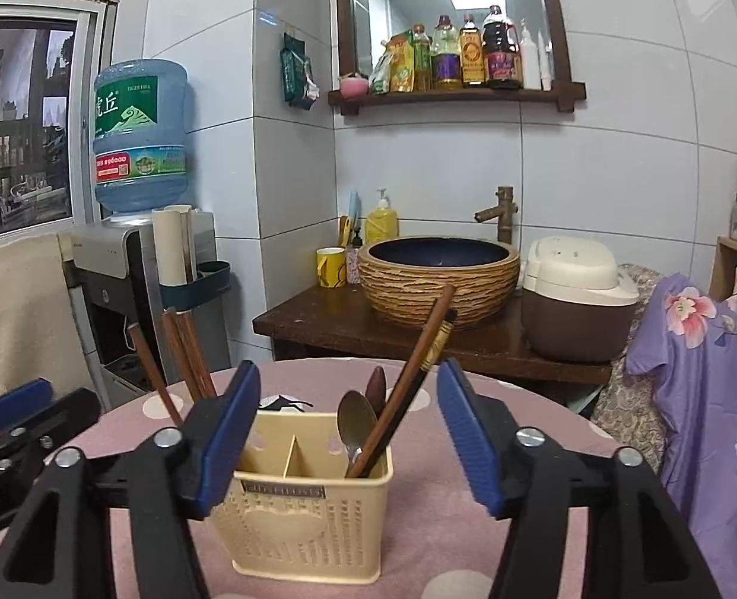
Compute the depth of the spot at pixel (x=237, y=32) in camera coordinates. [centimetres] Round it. Around 68 centimetres.
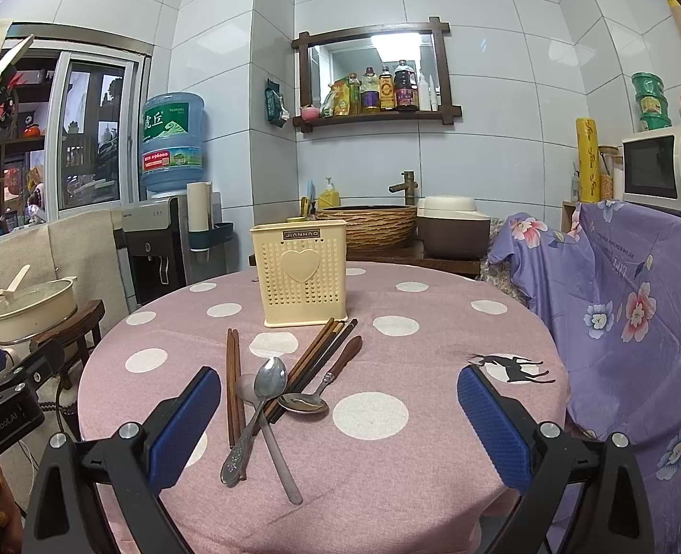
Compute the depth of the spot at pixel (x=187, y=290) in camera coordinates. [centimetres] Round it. Around 65 centimetres.
